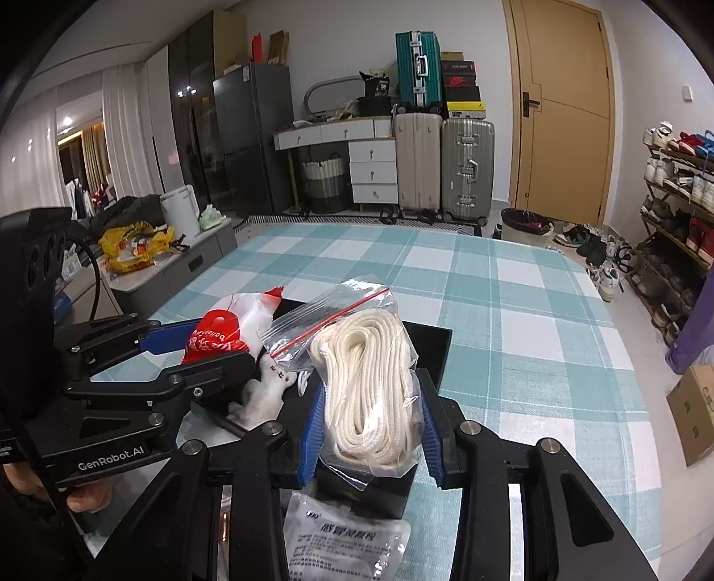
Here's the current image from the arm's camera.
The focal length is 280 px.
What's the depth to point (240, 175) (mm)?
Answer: approximately 2025 millimeters
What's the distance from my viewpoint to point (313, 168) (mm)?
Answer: approximately 1831 millimeters
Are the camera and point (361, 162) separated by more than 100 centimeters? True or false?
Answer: true
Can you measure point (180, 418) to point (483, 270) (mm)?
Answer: approximately 411 millimeters
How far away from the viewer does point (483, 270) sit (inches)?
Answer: approximately 15 inches
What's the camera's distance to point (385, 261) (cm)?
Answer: approximately 43 centimeters
